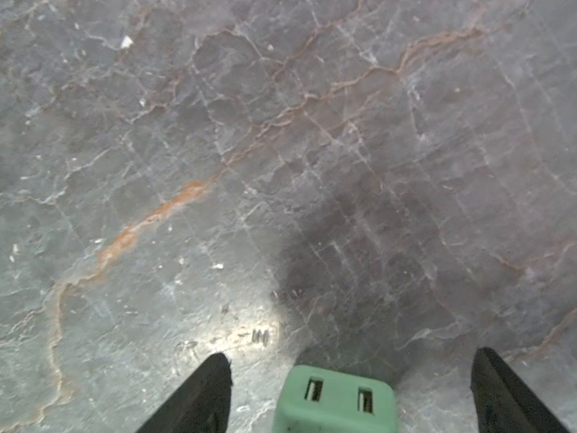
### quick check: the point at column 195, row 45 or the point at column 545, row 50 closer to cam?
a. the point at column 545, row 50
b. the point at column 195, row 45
a

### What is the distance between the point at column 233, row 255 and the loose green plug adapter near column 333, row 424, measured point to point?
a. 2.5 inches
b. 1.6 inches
a

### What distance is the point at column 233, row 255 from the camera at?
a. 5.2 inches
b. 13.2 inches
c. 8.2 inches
a

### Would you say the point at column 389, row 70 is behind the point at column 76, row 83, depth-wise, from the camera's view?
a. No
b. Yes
a

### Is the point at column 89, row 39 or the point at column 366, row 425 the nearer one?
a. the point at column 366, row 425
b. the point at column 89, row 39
a

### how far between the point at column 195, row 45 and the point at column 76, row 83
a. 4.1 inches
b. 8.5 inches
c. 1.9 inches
c

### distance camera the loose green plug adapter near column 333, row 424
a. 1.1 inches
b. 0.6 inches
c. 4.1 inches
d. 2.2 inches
c

